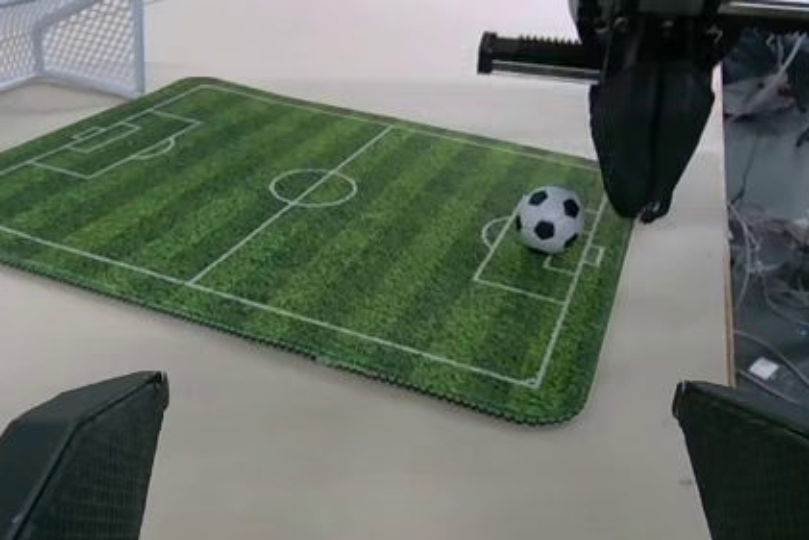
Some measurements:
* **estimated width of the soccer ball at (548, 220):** 2.1 centimeters
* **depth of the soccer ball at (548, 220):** 24.3 centimeters
